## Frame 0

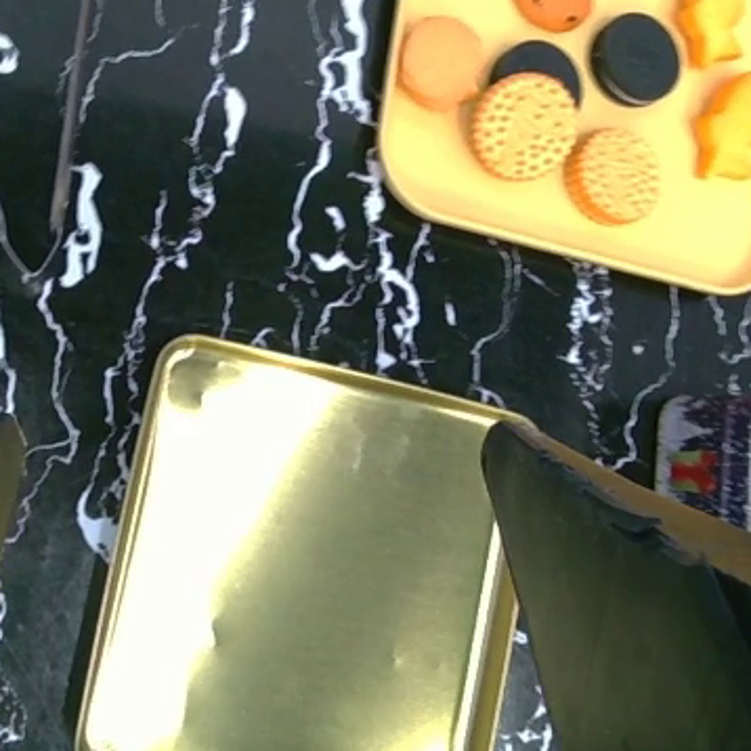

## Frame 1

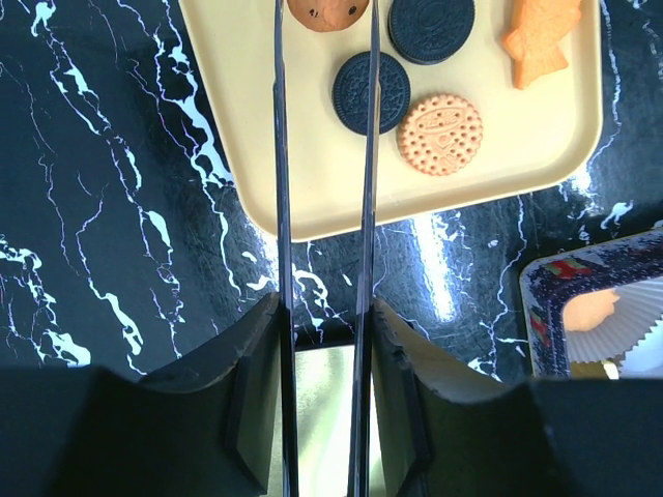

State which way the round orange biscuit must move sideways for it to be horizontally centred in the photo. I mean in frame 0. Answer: Left.
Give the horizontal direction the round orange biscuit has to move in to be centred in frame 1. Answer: Left.
